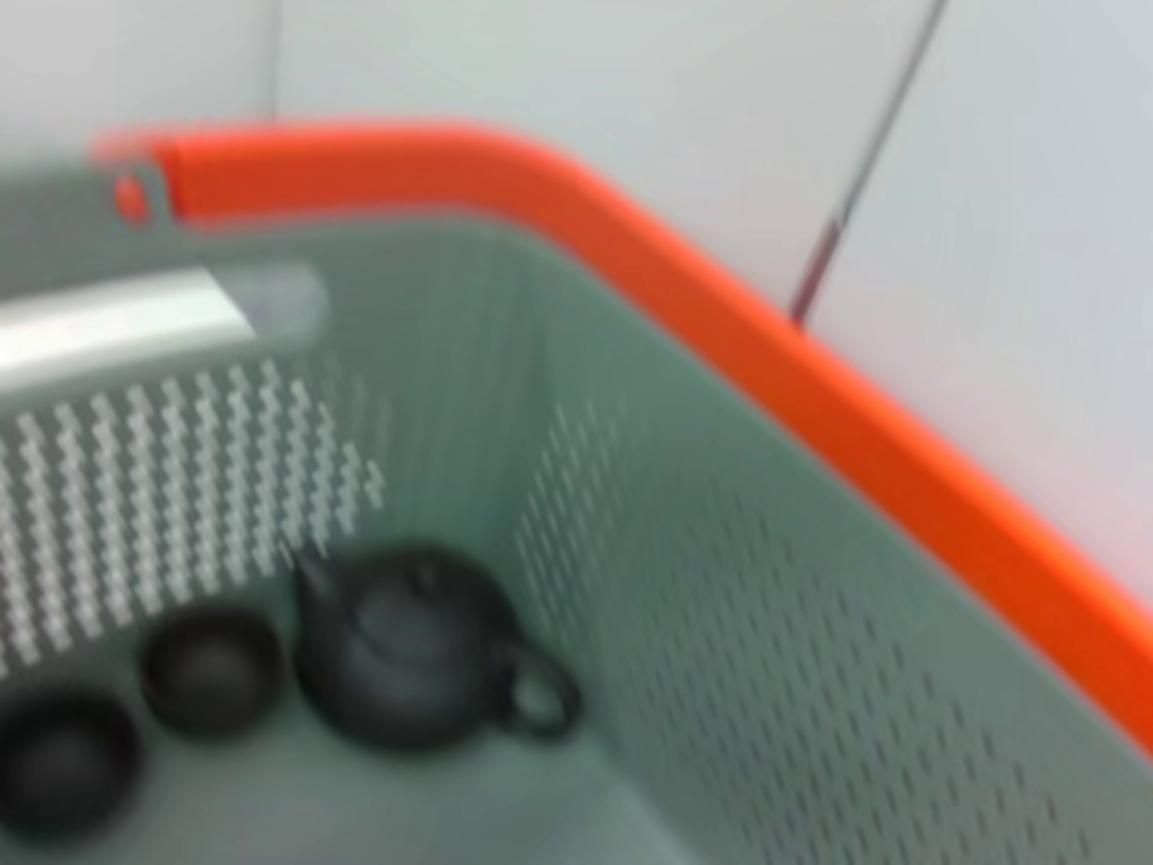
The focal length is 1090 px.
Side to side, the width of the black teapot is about 8 cm.
